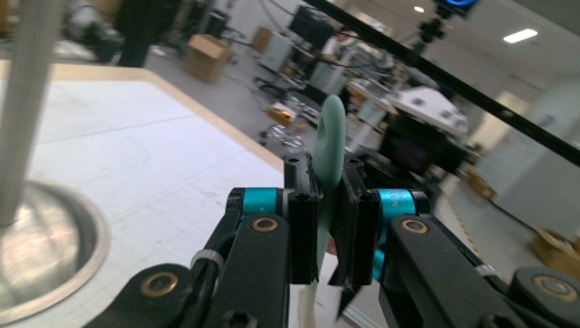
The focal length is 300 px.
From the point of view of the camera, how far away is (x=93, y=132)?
384 millimetres

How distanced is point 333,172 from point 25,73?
7.49 inches

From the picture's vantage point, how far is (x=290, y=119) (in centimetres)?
288.5

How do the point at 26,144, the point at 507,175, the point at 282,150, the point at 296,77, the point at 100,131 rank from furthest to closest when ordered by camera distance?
the point at 507,175 > the point at 296,77 > the point at 282,150 > the point at 100,131 > the point at 26,144

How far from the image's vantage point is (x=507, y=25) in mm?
4046

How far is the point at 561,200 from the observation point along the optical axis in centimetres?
409.5

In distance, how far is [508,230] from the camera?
4.368 m

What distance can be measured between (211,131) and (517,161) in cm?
516.3

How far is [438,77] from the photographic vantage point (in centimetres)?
98.7

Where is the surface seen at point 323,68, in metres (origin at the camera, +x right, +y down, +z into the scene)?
(0.420, -1.193, 3.725)

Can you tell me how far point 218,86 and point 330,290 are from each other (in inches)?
116.16

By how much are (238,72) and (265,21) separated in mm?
987

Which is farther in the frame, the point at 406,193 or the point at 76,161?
the point at 76,161

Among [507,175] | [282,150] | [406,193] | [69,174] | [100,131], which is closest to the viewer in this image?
[406,193]

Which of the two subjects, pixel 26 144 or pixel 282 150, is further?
pixel 282 150

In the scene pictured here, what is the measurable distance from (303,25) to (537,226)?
430.8cm

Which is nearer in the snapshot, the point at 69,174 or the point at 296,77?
the point at 69,174

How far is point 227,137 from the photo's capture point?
580 millimetres

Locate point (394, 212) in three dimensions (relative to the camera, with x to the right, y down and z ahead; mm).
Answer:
(29, 14, 84)

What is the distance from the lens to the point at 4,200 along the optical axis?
8.09 inches

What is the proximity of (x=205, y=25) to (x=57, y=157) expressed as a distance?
344.9 cm

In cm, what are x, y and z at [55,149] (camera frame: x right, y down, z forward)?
(-25.7, -1.6, 32.8)

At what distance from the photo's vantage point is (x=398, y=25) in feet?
13.039
